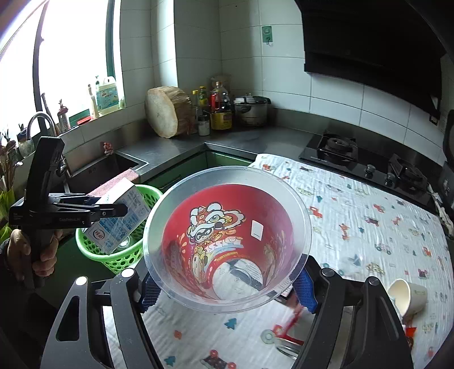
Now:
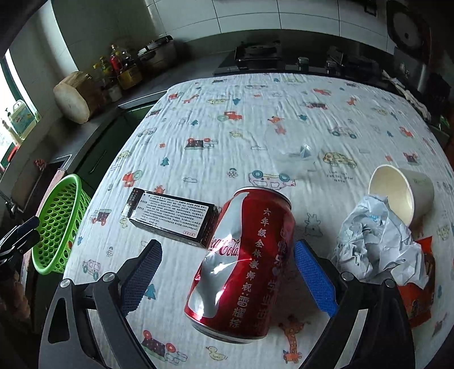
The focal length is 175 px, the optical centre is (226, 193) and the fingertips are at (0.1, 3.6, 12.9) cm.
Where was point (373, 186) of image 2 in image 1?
[390, 290]
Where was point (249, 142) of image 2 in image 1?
[325, 241]
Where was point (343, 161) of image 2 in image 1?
[377, 270]
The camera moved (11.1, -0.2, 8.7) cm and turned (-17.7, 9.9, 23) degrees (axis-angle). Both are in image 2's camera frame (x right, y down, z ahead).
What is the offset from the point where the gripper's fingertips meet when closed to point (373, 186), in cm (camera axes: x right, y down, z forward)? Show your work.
In image 1: (390, 290)
Lens distortion: too large to triangulate
Estimated depth ≈ 14.8 cm
Right of the camera ≈ 16.9 cm
Down from the camera ≈ -0.8 cm
Offset = (right, down, depth) - fingertips = (16.9, -0.8, 14.8) - (0.1, 3.6, 12.9) = (16.8, -4.4, 1.9) cm
Between the fingers? no
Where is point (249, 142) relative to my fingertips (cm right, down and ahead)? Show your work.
In image 1: (325, 241)
Lens distortion: too large to triangulate
Estimated depth ≈ 24.5 cm
Right of the camera ≈ 3.4 cm
Down from the camera ≈ -7.3 cm
Offset = (right, down, depth) - fingertips = (3.4, -7.3, 24.5) - (0.1, 3.6, 12.9) = (3.3, -10.9, 11.6) cm
Between the fingers? no
